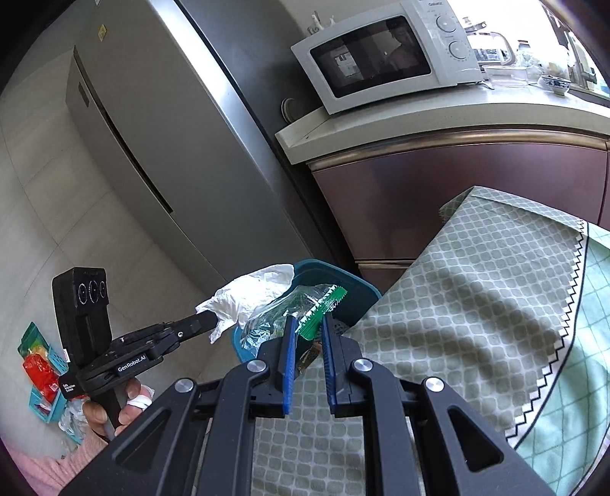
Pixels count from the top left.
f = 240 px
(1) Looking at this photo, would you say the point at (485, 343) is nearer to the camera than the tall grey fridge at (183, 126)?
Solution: Yep
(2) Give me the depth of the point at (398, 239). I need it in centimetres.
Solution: About 55.2 cm
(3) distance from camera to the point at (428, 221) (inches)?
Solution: About 18.5 in
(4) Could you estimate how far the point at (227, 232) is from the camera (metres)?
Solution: About 0.685 m
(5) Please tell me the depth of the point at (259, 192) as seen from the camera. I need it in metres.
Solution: About 0.504 m
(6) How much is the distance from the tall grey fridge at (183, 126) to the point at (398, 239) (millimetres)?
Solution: About 595 mm
